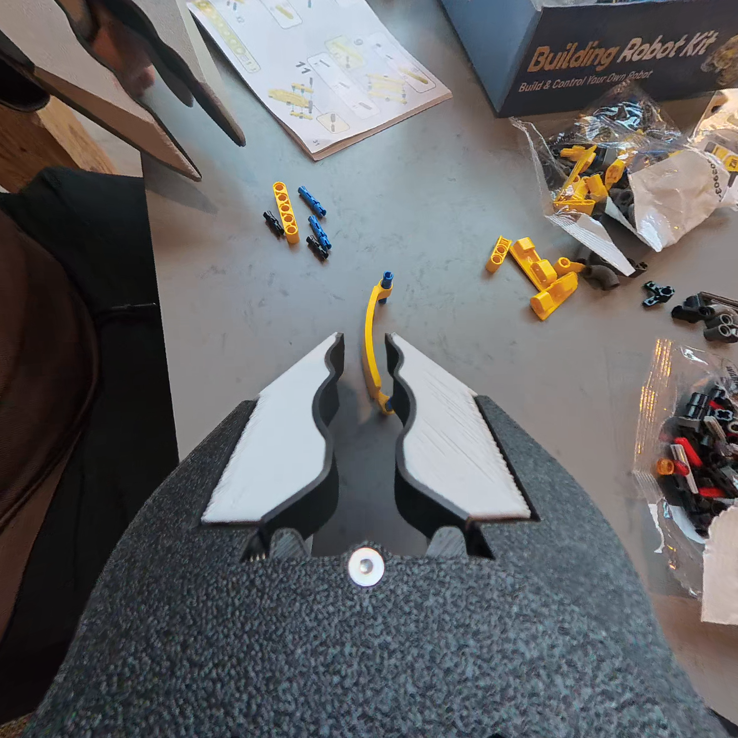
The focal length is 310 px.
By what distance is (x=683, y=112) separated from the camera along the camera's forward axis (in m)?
0.25

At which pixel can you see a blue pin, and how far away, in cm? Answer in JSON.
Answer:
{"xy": [386, 276], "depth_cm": 16.1}

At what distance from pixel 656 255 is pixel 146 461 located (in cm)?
37.1

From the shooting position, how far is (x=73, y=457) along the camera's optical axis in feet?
0.70

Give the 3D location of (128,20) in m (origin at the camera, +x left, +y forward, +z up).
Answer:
(0.112, 0.144, 0.162)

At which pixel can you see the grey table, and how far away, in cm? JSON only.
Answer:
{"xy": [439, 223], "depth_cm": 19.7}

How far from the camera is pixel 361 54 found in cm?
23.8

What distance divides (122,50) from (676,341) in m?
0.36

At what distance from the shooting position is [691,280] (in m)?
0.20

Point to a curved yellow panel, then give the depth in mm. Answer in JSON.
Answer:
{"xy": [369, 343], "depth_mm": 146}

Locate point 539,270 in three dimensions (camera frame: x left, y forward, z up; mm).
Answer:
(-102, 184, 58)

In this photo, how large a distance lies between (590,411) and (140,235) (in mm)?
402

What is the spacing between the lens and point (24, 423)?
0.666 feet

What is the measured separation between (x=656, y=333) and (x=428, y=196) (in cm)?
16.1

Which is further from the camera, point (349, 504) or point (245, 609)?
point (349, 504)

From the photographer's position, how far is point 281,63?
226mm

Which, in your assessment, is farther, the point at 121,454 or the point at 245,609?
the point at 121,454

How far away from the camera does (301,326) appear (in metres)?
0.17

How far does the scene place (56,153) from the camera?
28.44 inches

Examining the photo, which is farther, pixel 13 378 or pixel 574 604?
pixel 13 378
